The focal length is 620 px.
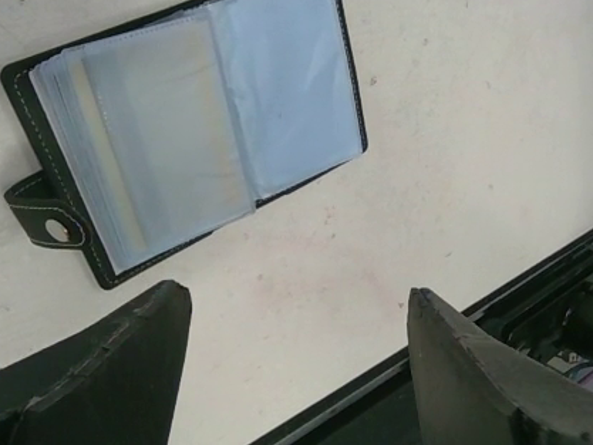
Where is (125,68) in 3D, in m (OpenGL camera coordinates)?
(-0.067, 0.060, -0.244)

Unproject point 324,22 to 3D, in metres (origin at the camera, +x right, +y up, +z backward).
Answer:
(0.013, 0.093, -0.287)

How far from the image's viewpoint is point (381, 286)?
15.56 inches

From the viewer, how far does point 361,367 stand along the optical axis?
16.13 inches

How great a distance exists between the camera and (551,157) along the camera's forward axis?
1.539 ft

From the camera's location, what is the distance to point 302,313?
36.0cm

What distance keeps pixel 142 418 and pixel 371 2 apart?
262 millimetres

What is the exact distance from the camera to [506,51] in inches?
15.63

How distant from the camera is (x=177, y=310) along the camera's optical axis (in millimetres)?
140

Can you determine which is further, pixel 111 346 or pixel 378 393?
pixel 378 393

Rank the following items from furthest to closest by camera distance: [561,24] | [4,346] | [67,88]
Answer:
[561,24] → [4,346] → [67,88]

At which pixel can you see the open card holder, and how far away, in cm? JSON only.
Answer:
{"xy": [194, 114], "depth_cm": 26.6}

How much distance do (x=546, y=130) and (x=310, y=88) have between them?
239mm

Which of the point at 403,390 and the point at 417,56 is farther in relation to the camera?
the point at 403,390

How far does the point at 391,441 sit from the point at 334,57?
0.30 metres

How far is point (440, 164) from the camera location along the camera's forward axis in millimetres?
392

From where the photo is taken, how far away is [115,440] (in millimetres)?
99
